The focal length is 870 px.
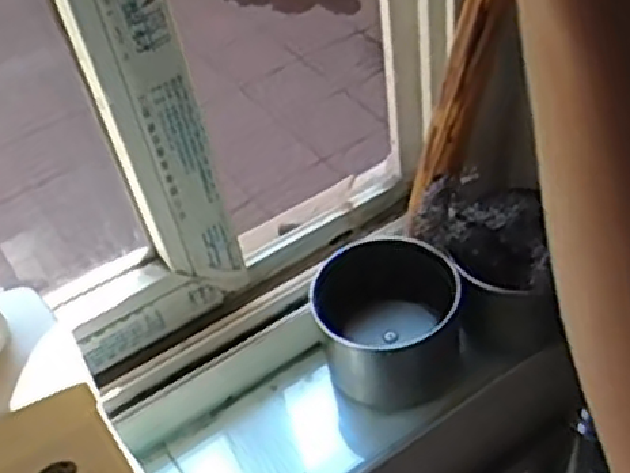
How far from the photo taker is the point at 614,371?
0.295 meters

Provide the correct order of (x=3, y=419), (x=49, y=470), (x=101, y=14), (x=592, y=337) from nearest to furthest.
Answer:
1. (x=592, y=337)
2. (x=3, y=419)
3. (x=49, y=470)
4. (x=101, y=14)

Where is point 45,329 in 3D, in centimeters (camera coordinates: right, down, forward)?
(-12.7, 4.5, 42.6)

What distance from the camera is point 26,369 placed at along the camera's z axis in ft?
1.336

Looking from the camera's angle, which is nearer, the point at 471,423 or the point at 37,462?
the point at 37,462

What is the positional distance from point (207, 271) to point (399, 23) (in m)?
0.222

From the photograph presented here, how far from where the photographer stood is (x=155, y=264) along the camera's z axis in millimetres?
626

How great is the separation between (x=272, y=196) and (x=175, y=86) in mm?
2103

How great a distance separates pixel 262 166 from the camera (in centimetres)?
269.4

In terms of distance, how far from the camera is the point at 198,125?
0.567 m

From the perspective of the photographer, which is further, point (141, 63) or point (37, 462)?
point (141, 63)

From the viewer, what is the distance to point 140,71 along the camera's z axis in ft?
1.715

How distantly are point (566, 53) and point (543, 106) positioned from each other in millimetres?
22

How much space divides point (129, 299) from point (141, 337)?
0.110 ft

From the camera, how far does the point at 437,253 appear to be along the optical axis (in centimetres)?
61.1

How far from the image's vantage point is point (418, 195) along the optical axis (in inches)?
24.16

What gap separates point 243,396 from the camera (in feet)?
2.131

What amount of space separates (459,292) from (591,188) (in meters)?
0.315

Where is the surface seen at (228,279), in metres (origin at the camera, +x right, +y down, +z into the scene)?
(-0.063, 0.033, 0.656)

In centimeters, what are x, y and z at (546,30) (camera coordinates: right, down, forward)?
(7.1, -6.2, 27.0)

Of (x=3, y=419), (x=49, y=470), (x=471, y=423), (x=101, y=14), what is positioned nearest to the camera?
(x=3, y=419)

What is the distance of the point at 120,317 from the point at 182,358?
0.168 feet
